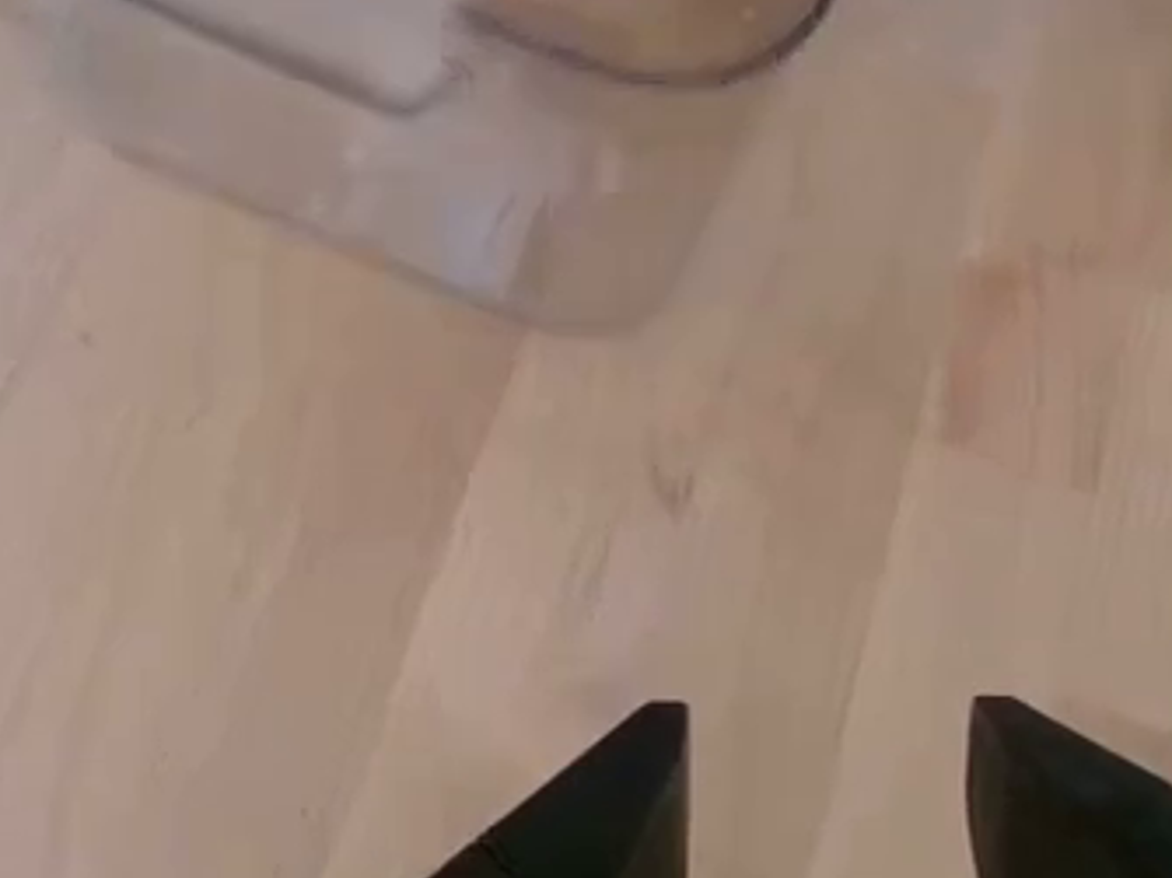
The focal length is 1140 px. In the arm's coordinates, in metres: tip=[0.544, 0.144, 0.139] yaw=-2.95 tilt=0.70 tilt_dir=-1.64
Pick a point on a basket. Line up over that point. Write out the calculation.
Basket: pixel (407, 124)
Spot straight below the gripper: (648, 848)
Offset right in the image ≈ -0.061 m
Offset up in the image ≈ 0.160 m
Image right, in the arm's axes = (cos(yaw), sin(yaw)) = (cos(-2.95), sin(-2.95)) = (-0.982, -0.190)
Image up, in the arm's axes = (-sin(yaw), cos(yaw)) = (0.190, -0.982)
Move = offset right · image right + offset up · image up = -0.061 · (-0.982, -0.190) + 0.160 · (0.190, -0.982) = (0.090, -0.146) m
Goal = tip + move = (0.544, 0.144) + (0.090, -0.146) = (0.634, -0.002) m
Distance to move = √(0.090² + (-0.146)²) = 0.172 m
Lined up before the move (within 0.02 m)? 0.172 ≥ 0.02, so no
